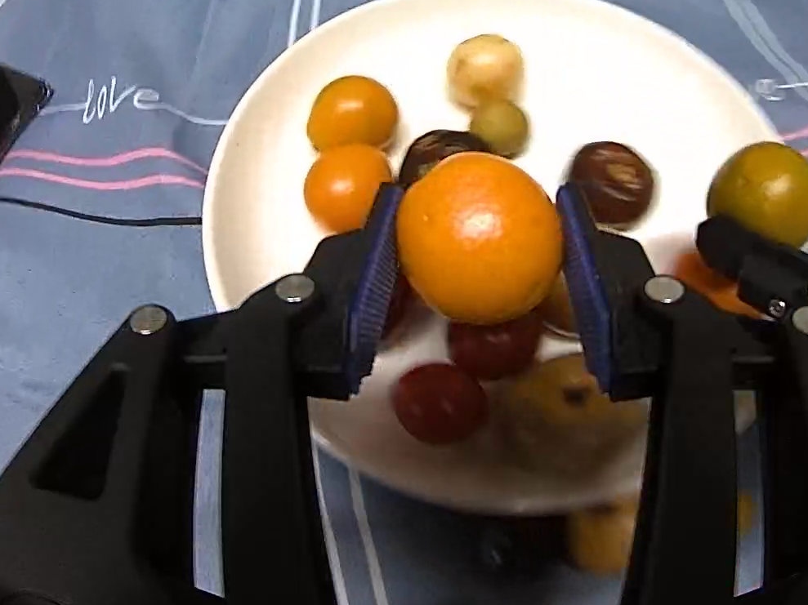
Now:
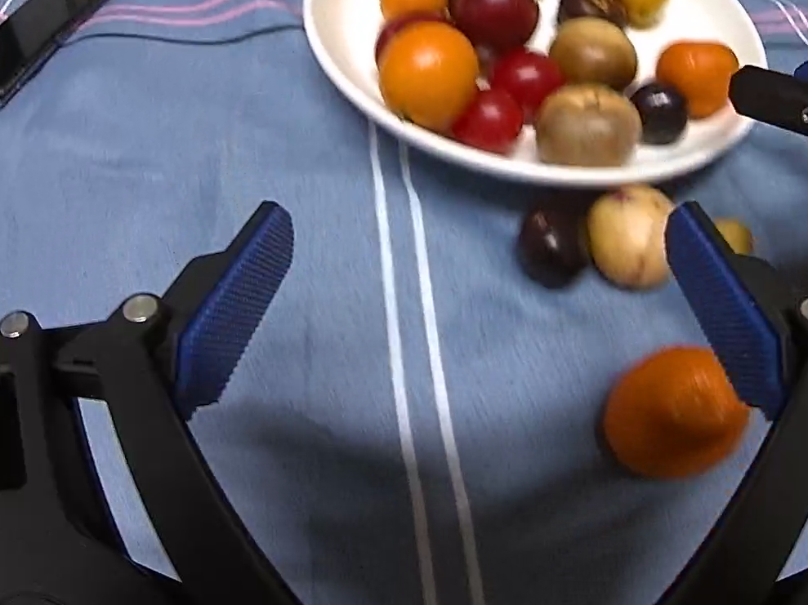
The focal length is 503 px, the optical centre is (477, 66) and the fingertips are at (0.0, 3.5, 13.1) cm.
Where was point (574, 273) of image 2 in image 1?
[545, 568]
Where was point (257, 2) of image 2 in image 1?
[161, 175]
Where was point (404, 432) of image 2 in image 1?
out of view
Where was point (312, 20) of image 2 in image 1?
[213, 221]
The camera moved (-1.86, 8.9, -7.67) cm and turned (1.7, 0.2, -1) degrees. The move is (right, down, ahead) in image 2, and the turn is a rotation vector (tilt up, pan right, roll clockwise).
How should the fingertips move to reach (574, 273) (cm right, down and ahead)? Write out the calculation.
Match in image 1: (545, 568)
Lens distortion: too large to triangulate
Depth ≈ 16.7 cm
Right of the camera ≈ 3.5 cm
Down from the camera ≈ 7.4 cm
From the fingertips = (right, down, depth) − fingertips = (3.5, 7.4, 16.7) − (0.0, 3.5, 13.1) = (3.5, 3.9, 3.6) cm
Between the fingers? no
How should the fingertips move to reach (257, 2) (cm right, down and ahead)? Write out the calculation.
Match in image 1: (161, 175)
Lens distortion: too large to triangulate
Depth ≈ 26.8 cm
Right of the camera ≈ -12.6 cm
Down from the camera ≈ -3.7 cm
From the fingertips = (right, down, depth) − fingertips = (-12.6, -3.7, 26.8) − (0.0, 3.5, 13.1) = (-12.6, -7.2, 13.7) cm
Between the fingers? no
